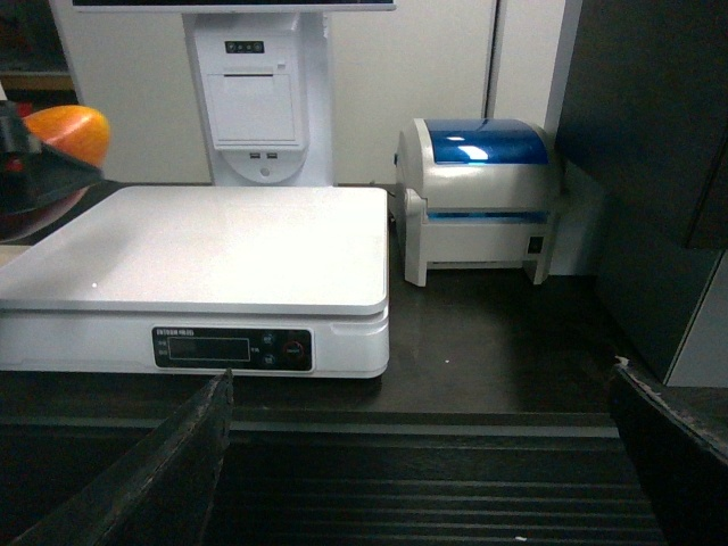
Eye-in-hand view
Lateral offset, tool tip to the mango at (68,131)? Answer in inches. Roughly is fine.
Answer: Should be 9 inches left.
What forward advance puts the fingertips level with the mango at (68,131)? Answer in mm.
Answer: 247 millimeters more.
